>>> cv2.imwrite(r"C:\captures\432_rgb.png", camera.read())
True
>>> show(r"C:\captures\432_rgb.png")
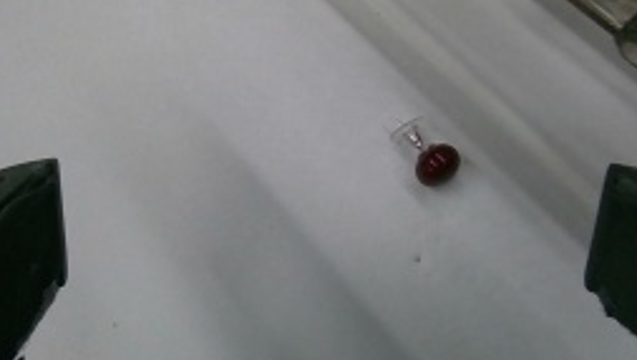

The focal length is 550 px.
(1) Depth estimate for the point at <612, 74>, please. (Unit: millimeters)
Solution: 143 mm.
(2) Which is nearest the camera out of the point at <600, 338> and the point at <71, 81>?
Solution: The point at <600, 338>.
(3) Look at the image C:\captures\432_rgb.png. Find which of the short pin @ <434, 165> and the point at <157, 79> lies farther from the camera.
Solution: The point at <157, 79>.
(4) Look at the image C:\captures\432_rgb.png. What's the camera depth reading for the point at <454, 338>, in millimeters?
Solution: 132 mm.
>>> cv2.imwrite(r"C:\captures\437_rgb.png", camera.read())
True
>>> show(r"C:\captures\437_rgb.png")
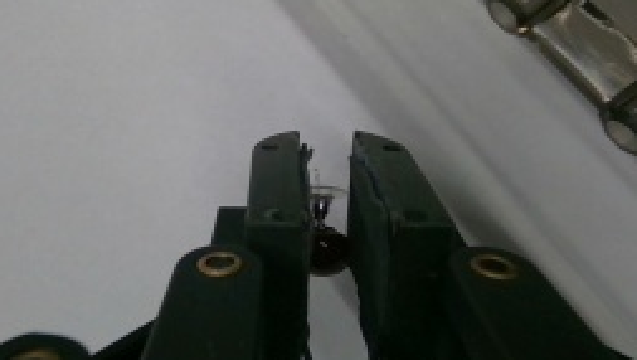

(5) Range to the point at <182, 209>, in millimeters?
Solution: 131 mm.
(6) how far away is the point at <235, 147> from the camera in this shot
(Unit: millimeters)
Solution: 134 mm.
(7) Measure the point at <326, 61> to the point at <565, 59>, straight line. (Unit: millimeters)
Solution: 64 mm.
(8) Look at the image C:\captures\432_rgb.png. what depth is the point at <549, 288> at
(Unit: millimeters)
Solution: 133 mm.
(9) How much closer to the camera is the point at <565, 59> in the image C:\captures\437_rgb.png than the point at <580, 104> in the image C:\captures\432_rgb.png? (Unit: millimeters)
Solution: 56 mm.
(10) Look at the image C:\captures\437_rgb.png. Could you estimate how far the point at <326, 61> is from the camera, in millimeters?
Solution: 137 mm.
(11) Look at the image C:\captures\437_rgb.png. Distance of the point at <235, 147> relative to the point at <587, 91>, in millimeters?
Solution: 78 mm.
